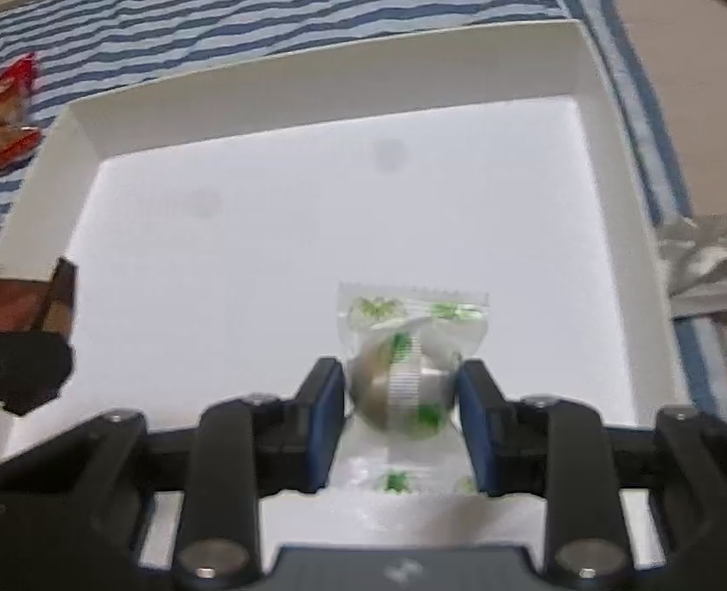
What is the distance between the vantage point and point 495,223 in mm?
311

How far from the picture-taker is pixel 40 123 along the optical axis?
0.449 m

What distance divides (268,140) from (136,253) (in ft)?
0.346

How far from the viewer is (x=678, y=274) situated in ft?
0.883

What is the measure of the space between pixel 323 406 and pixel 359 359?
4.0 centimetres

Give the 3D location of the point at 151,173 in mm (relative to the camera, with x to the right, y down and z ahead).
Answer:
(-138, -77, 393)

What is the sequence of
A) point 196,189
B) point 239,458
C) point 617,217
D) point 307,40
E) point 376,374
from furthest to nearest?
point 307,40 → point 196,189 → point 617,217 → point 376,374 → point 239,458

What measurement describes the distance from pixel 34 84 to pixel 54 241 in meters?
0.210

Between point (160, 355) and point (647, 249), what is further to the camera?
point (160, 355)

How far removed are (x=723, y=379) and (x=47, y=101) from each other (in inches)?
20.07

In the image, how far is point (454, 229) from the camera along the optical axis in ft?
1.035

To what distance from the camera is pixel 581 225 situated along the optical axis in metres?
0.299

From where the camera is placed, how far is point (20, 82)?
1.489 feet

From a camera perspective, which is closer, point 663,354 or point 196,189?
point 663,354

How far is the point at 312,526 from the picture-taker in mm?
251

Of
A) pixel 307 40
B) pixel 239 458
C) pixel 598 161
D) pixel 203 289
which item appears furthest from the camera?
pixel 307 40

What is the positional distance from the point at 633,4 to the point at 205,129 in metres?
0.314

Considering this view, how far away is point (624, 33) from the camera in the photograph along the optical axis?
0.370m

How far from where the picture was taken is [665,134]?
324 mm

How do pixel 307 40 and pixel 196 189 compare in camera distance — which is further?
pixel 307 40

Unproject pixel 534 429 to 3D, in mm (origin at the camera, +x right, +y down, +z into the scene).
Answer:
(28, 22, 100)

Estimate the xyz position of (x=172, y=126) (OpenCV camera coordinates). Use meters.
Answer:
(-0.125, -0.106, 0.389)

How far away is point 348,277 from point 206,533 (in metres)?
0.251
